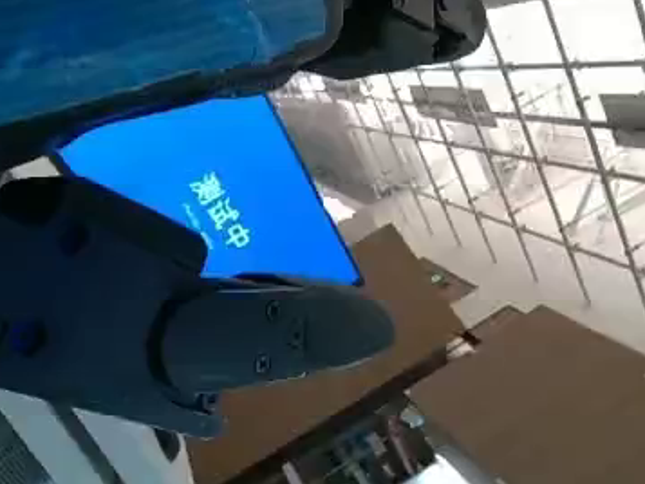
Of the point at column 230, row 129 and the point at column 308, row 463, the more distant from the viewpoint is the point at column 308, row 463.
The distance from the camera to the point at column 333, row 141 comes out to 549.1 cm.
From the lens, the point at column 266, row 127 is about 104.6 cm away.
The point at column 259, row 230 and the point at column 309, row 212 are 8.4 cm apart.
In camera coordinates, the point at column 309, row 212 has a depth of 110.4 cm.
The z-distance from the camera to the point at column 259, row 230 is 108.3 cm.
